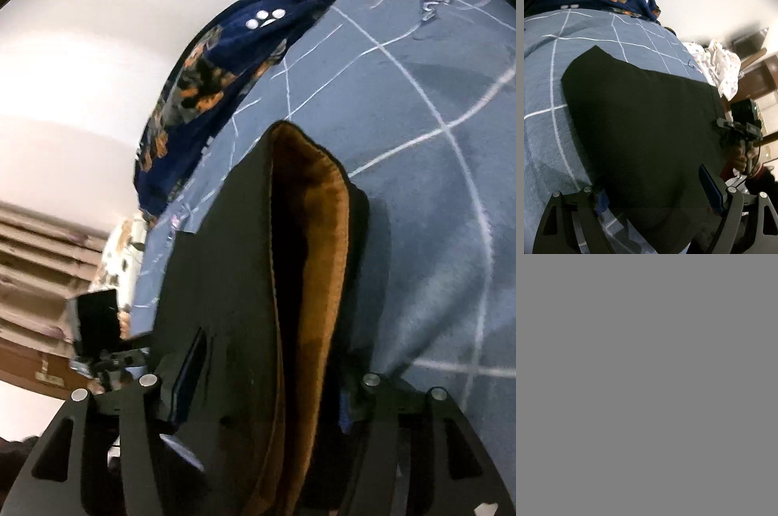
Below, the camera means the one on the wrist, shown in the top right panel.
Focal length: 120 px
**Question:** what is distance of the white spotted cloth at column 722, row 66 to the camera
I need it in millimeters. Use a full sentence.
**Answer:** The distance between the lens and the white spotted cloth at column 722, row 66 is 759 mm.

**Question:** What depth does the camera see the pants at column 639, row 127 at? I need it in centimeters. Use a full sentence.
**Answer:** The pants at column 639, row 127 lies at roughly 13 cm from the camera.

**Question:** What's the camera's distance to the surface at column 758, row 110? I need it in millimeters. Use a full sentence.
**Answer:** Relative to the camera, the surface at column 758, row 110 sits at a depth of 2376 mm.

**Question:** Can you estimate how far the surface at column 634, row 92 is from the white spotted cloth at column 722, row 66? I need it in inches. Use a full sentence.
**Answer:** The direct distance between the white spotted cloth at column 722, row 66 and the surface at column 634, row 92 works out to 38 in.

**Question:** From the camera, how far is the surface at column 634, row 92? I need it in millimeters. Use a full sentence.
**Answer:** The surface at column 634, row 92 appears at a camera distance of 141 mm.

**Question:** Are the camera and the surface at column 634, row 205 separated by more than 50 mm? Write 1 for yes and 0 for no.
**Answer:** 1

